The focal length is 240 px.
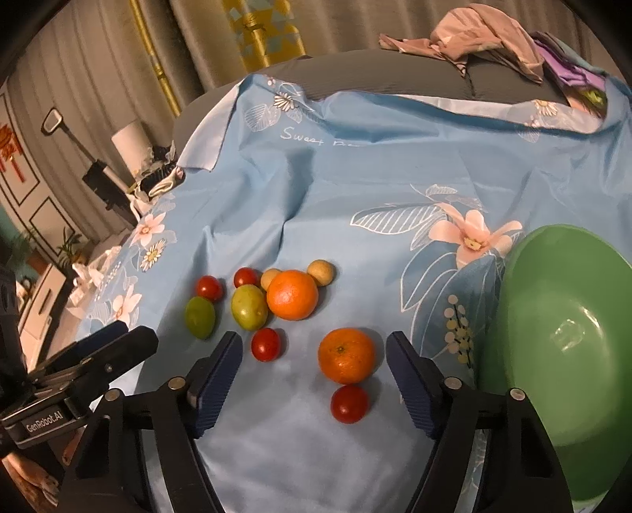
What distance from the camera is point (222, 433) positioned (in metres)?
0.162

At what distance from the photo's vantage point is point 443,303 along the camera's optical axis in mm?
163

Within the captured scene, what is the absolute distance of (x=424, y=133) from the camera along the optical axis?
1.304 feet

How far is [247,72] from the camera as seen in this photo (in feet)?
2.393

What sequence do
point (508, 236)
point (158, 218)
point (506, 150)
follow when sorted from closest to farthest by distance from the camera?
1. point (508, 236)
2. point (506, 150)
3. point (158, 218)

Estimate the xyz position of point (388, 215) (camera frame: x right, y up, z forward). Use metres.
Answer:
(0.075, 0.056, 0.237)

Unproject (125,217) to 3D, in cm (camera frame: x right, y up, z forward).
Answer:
(-110.6, 31.0, 107.9)

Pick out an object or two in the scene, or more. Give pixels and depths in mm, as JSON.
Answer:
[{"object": "tomato", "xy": [350, 403], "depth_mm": 145}]

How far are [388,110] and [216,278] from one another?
432mm

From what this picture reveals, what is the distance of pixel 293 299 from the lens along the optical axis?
0.651ft

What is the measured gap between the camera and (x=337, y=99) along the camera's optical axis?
1.267ft

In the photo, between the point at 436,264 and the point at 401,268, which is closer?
the point at 436,264

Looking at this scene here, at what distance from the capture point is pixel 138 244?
15.50 inches

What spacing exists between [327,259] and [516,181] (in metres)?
0.317

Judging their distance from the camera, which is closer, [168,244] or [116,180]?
[168,244]

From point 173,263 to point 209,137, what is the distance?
36.4 centimetres

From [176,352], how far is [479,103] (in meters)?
0.619

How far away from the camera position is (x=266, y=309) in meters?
0.219
